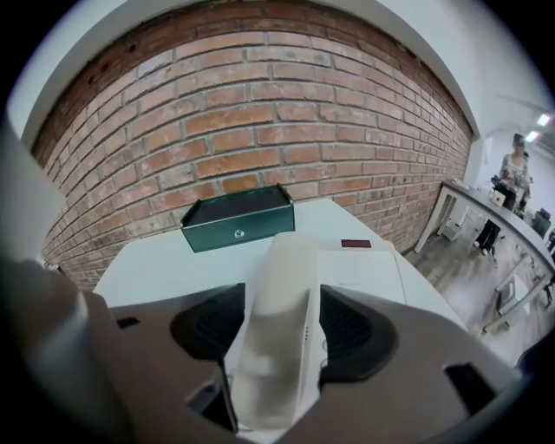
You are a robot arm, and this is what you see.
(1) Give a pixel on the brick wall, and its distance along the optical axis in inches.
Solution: column 260, row 114, 11.0 inches
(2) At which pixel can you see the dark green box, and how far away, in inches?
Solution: column 236, row 216, 10.2 inches
